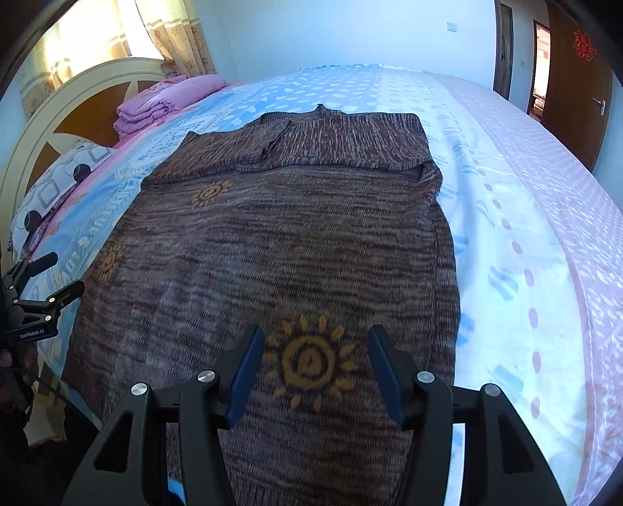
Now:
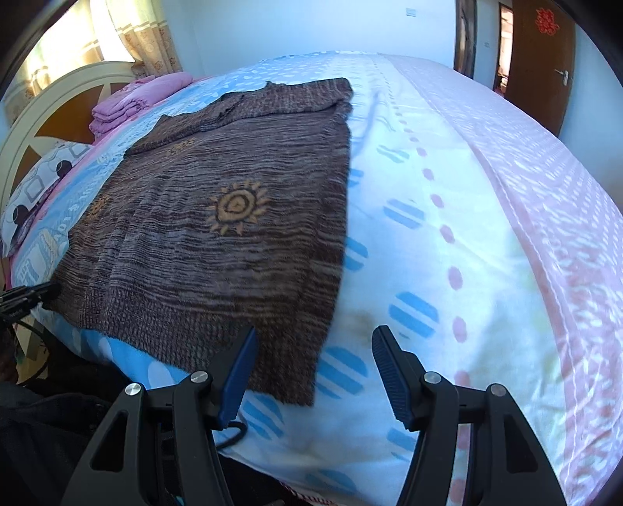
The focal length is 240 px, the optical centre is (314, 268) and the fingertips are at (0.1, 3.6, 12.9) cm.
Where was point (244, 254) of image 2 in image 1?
[325, 441]
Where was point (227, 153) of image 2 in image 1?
[282, 240]
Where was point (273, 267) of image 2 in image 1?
[363, 466]
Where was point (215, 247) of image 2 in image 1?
[283, 423]
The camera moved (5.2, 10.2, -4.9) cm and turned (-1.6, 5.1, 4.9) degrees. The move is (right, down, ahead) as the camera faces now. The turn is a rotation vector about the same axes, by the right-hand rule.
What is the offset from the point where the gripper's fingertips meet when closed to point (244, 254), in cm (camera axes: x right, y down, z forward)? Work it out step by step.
In image 1: (325, 441)
Lens distortion: too large to triangulate
Depth: about 15.9 cm
Right of the camera: about -4.8 cm
Down from the camera: about -1.0 cm
From the fingertips = (right, down, depth) - fingertips = (-4.8, -1.0, 15.9) - (0.1, 3.6, 12.9) = (-4.9, -4.6, 3.0) cm
If I closed now, would that point be between the fingertips? no
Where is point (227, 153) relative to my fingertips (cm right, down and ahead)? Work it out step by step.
In image 1: (282, 240)
Lens distortion: too large to triangulate
Depth: about 23.1 cm
Right of the camera: about -9.6 cm
Down from the camera: about -12.7 cm
From the fingertips = (right, down, depth) - fingertips = (-9.6, -12.7, 23.1) - (0.1, 3.6, 12.9) = (-9.7, -16.3, 10.2) cm
If I closed now, would that point be between the fingertips? no
